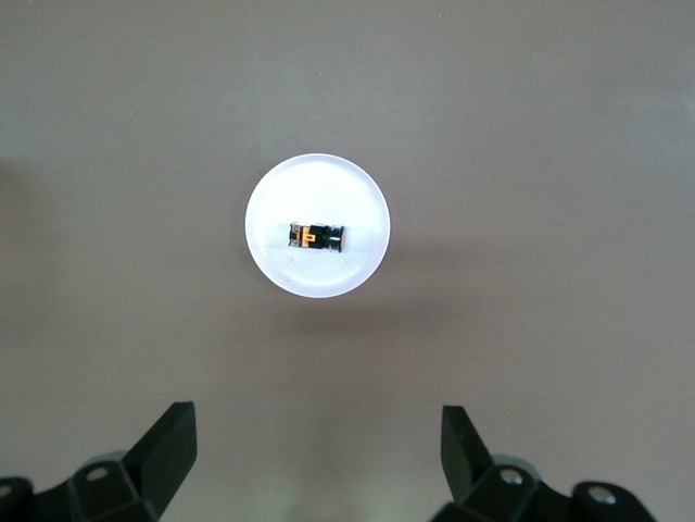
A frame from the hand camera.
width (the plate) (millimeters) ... 184
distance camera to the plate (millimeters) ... 545
